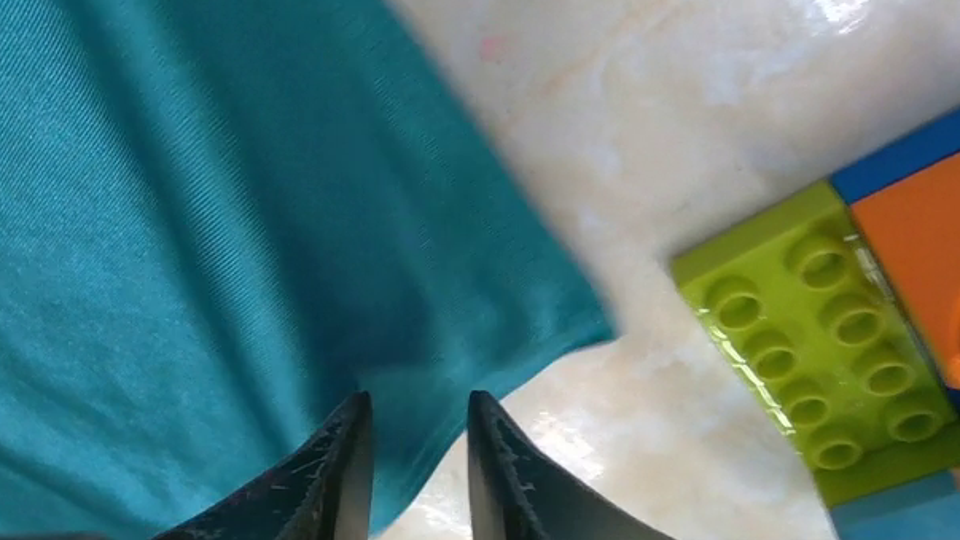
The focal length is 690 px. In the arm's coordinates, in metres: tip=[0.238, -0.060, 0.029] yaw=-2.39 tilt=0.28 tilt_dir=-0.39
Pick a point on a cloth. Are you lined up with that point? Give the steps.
Cloth: pixel (148, 220)
Where the gripper would land: (428, 359)
Gap right in the picture ≈ -0.059 m
Gap up in the picture ≈ 0.032 m
Picture right, in the arm's axes = (cos(yaw), sin(yaw)) = (cos(-2.39), sin(-2.39)) = (-0.731, -0.683)
Picture up, in the arm's axes = (-sin(yaw), cos(yaw)) = (0.683, -0.731)
Move = gap right × picture right + gap up × picture up = -0.059 × (-0.731, -0.683) + 0.032 × (0.683, -0.731) = (0.065, 0.017) m
New position = tip + move = (0.238, -0.060) + (0.065, 0.017) = (0.303, -0.043) m
Distance to move = √(0.065² + 0.017²) = 0.067 m
Lined up (within 0.02 m)? 0.067 ≥ 0.02, so no
